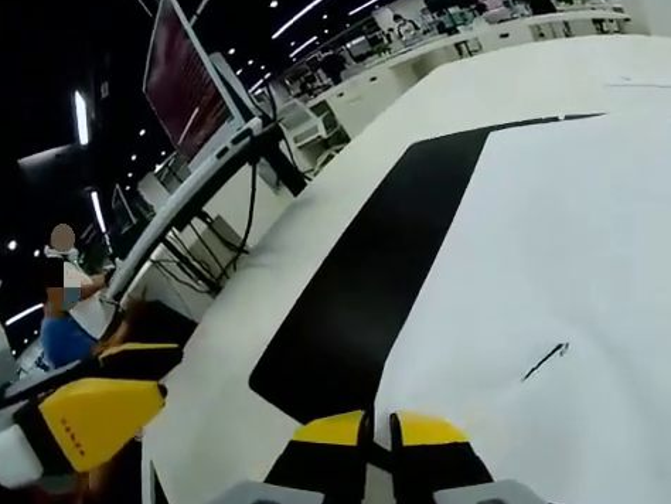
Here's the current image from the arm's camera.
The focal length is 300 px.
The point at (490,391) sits 9 cm from the camera.
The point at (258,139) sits 36 cm from the camera.
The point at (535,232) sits 14 cm from the camera.
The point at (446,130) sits 33 cm from the camera.
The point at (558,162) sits 16 cm from the camera.
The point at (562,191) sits 14 cm from the camera.
